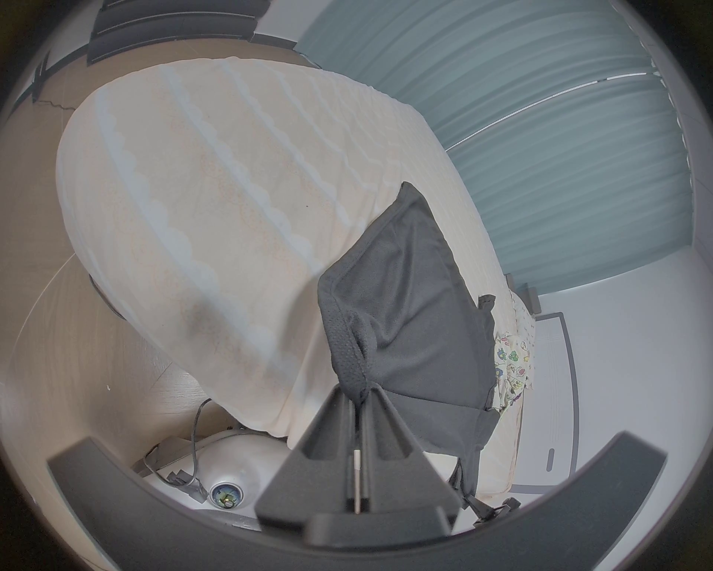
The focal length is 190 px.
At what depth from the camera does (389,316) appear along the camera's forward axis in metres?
0.205

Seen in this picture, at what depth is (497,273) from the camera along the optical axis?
1035 mm

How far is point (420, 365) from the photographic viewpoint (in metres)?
0.232

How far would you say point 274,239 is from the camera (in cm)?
14.7

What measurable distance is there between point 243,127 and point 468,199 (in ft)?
3.887

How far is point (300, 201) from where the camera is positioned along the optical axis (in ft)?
0.567

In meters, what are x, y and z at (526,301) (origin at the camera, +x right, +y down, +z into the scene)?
(1.717, 0.161, 1.539)

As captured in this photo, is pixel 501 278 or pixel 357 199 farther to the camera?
pixel 501 278

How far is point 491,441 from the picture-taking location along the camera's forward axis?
1.489 ft

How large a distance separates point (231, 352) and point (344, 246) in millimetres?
140

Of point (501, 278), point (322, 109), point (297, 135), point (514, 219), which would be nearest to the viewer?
point (297, 135)

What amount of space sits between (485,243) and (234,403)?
122.3 cm

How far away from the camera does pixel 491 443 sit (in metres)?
0.451

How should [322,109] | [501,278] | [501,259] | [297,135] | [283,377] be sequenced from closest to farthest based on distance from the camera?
[283,377]
[297,135]
[322,109]
[501,278]
[501,259]

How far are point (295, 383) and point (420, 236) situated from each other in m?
0.281

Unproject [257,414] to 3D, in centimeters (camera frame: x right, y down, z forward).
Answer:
(-7.8, 10.3, 12.7)

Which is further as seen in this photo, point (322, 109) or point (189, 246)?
point (322, 109)

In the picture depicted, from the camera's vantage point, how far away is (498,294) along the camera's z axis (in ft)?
2.854

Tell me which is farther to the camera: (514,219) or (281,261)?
(514,219)

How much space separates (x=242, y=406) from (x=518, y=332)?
1620 mm

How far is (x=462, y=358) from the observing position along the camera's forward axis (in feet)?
1.085

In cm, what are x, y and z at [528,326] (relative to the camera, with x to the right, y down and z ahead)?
(142.7, 33.7, 123.6)

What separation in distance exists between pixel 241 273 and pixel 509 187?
181.6 centimetres
